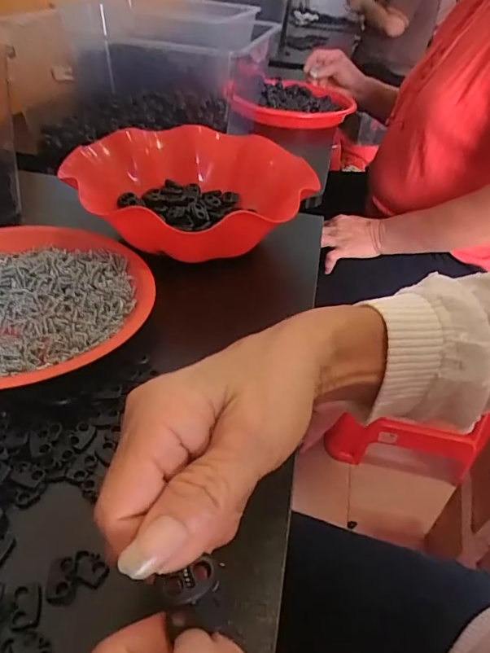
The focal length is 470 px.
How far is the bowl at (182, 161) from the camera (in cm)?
45.3
